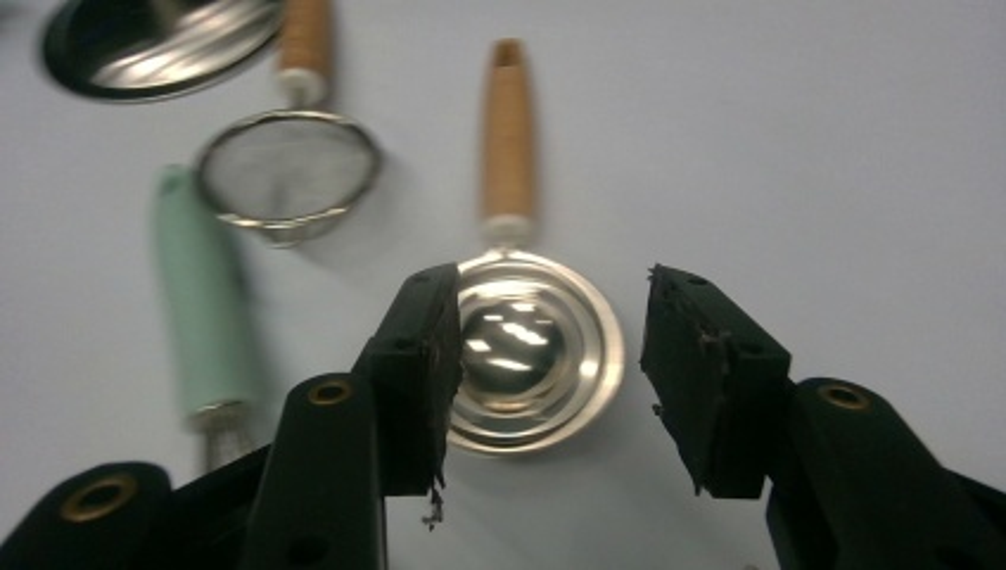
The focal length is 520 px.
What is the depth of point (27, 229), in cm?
22.5
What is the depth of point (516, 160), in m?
0.209
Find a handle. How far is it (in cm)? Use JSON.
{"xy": [508, 143], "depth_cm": 21.4}
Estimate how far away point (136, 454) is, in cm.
17.4
